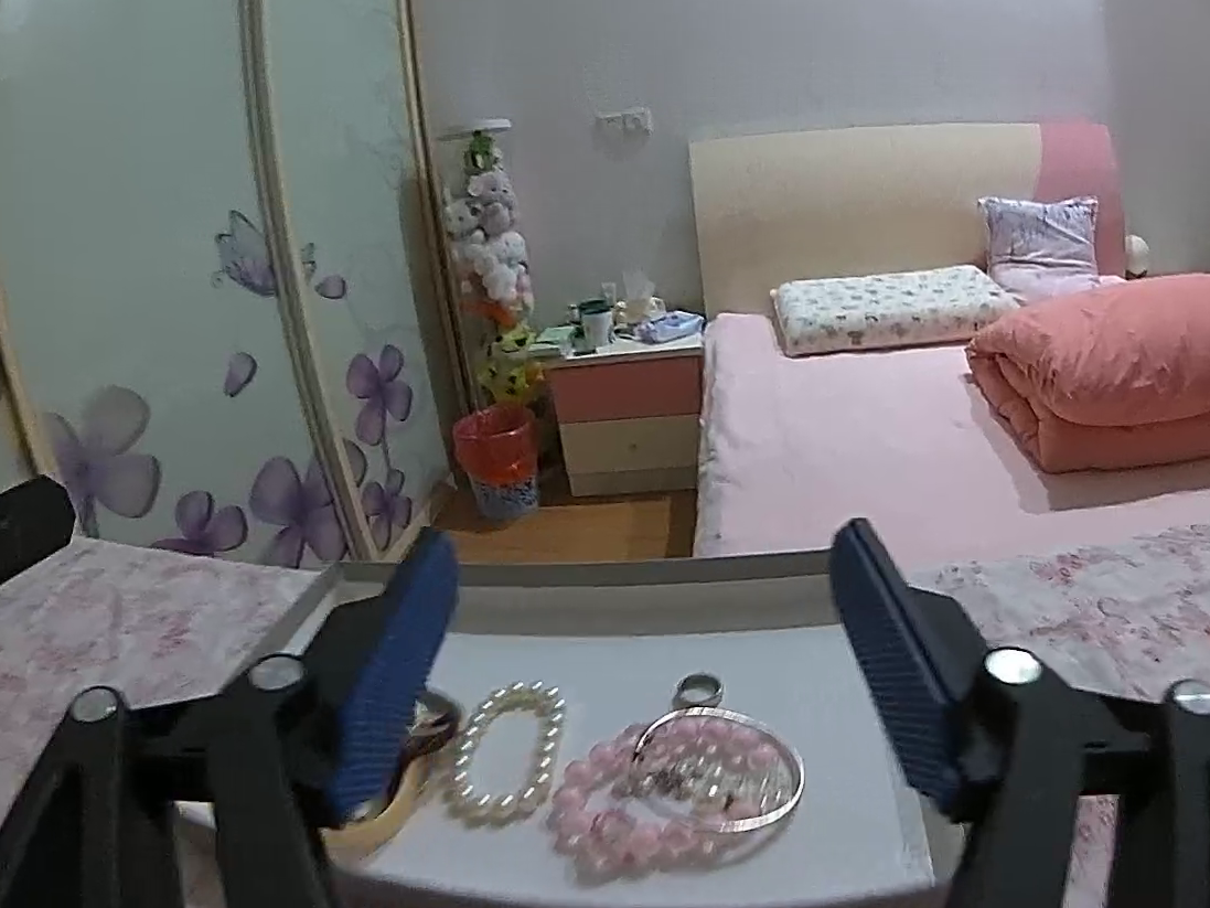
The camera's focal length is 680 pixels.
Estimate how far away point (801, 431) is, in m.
1.304
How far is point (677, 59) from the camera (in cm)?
202.5
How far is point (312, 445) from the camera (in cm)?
150.2
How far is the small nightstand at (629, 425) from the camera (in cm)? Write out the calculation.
Real size ≈ 46.8 cm
Edge pixels: (624, 339), (634, 492)
Apparent size = sqrt((634 - 624)^2 + (492 - 339)^2) = 153 px
Distance = focal length * real size / apparent size = 680 * 46.8 / 153 = 208.0 cm
